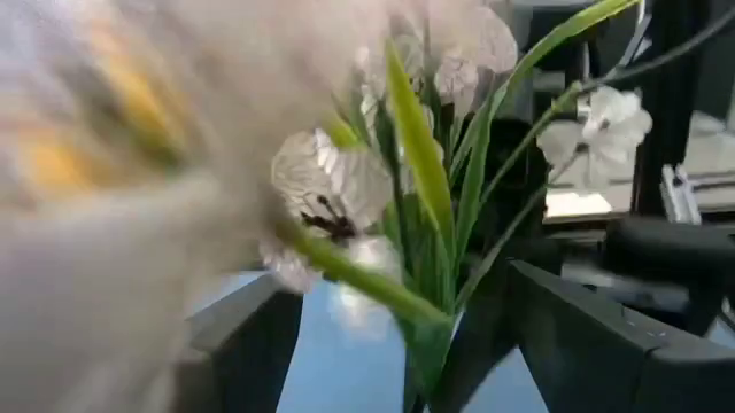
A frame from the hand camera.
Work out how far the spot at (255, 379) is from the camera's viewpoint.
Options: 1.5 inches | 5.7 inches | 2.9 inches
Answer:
2.9 inches
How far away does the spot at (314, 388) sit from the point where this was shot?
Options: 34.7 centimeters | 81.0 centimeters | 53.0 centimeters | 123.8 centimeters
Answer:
34.7 centimeters
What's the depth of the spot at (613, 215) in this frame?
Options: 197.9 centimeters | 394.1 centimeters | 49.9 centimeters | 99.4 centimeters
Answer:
49.9 centimeters
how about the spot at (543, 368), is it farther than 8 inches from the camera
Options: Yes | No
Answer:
No
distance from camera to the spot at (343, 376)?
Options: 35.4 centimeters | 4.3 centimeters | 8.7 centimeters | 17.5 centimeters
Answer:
35.4 centimeters
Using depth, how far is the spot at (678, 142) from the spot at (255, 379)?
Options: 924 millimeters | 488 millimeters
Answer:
488 millimeters
